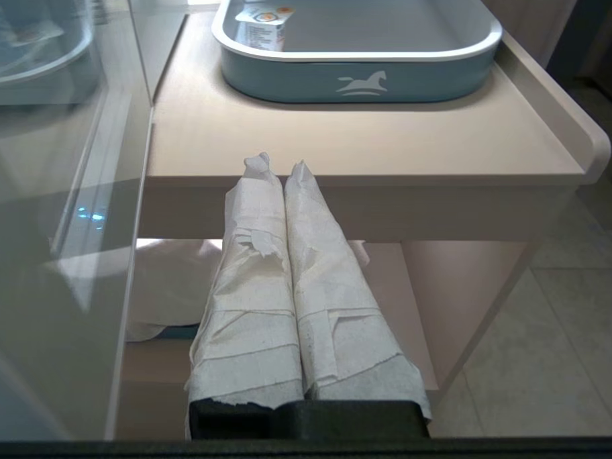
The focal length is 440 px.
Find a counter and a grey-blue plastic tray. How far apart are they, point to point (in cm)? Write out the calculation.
Counter: at (364, 144), depth ≈ 45.9 cm
Grey-blue plastic tray: at (357, 76), depth ≈ 49.1 cm
Offset in the image plane ≈ 8.2 cm
Depth offset = 49.1 − 45.9 = 3.2 cm
Straight-line distance = √(offset in the image plane² + depth offset²) = √(8.2² + 3.2²) = 8.8 cm
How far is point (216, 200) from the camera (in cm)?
45.4
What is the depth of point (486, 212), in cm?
46.0
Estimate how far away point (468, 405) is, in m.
1.15
